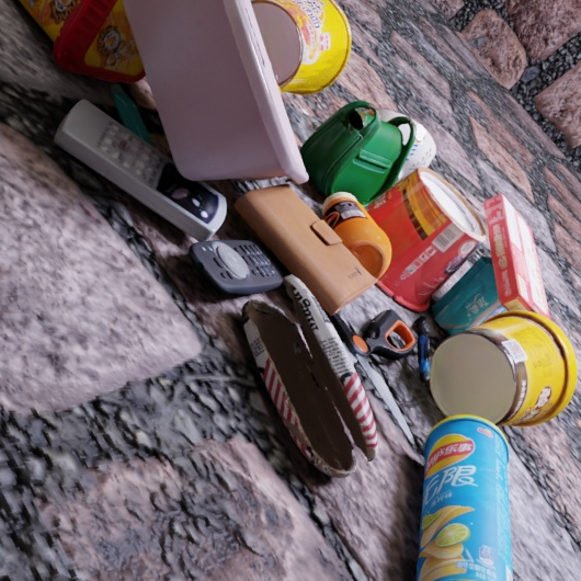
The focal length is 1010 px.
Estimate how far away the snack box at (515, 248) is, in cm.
110.1
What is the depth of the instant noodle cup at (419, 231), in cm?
111.2
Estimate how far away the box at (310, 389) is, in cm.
75.8
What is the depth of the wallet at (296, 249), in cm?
91.2
